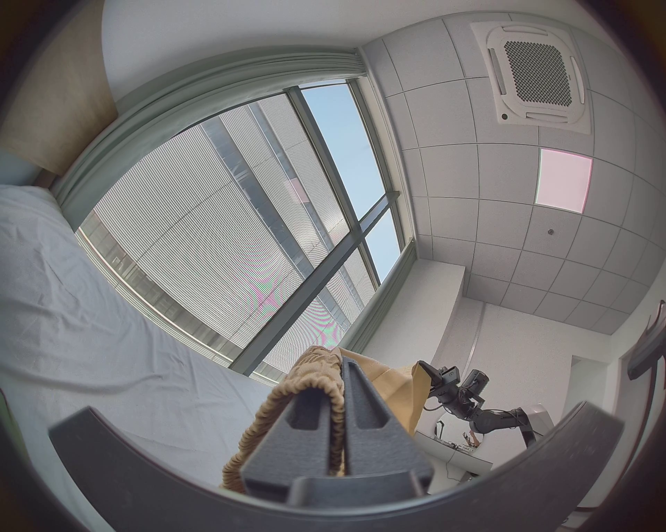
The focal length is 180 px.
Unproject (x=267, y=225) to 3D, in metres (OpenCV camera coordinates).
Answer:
(-0.461, -0.282, 1.204)

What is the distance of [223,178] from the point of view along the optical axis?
921 millimetres

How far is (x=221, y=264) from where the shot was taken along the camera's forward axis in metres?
1.012

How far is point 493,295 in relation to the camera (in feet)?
7.346

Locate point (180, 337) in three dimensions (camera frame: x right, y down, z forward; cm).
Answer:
(-92.3, 43.6, 83.9)

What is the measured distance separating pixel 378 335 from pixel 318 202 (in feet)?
5.624

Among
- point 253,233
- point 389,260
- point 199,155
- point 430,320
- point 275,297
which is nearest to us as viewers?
point 199,155

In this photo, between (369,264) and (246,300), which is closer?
(246,300)

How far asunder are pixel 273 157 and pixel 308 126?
17.05 inches

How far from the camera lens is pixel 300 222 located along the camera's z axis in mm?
1408

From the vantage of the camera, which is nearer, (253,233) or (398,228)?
(253,233)

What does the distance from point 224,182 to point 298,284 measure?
947mm

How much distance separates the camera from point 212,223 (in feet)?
3.050

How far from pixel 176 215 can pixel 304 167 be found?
0.987 metres

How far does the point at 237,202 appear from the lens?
101.9cm

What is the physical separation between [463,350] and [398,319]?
3.957 ft

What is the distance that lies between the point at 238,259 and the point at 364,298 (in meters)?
1.509

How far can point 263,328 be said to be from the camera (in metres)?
1.315

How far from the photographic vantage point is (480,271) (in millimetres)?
2163

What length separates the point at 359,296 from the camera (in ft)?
6.768

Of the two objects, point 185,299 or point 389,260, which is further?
point 389,260

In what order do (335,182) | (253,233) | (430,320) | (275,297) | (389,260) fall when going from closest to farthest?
(253,233) < (275,297) < (335,182) < (430,320) < (389,260)

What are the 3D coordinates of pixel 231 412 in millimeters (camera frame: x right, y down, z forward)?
(-441, 637, 577)
